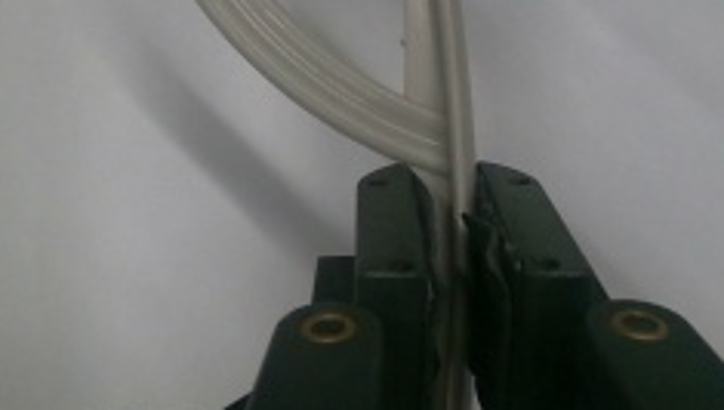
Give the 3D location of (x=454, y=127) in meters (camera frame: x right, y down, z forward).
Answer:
(0.013, -0.011, 0.094)

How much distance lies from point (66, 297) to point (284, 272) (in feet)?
0.131

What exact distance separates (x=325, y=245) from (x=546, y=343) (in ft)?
0.199

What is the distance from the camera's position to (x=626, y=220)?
134mm

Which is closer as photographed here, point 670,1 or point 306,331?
point 306,331

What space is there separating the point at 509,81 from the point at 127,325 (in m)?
0.089

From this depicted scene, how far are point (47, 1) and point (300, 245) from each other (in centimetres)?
7.3

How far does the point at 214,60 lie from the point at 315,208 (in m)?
0.037

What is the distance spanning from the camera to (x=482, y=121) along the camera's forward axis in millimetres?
137

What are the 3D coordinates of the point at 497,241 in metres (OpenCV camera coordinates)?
(0.017, 0.005, 0.084)

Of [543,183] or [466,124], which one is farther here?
[543,183]

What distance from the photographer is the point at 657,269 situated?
132mm

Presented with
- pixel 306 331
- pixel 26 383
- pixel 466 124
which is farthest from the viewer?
pixel 26 383

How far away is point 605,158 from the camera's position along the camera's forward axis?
5.39 inches

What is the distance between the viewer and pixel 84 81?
0.135m

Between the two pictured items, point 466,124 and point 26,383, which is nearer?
point 466,124

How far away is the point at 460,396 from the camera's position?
0.295ft

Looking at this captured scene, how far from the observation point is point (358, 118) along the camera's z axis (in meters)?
0.095

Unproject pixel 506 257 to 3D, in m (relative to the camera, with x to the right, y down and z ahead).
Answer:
(0.017, 0.006, 0.080)

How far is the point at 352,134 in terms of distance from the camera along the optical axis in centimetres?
9.5

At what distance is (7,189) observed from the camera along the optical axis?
12.9cm

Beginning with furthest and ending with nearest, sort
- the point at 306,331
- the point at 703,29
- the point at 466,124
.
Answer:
the point at 703,29
the point at 466,124
the point at 306,331
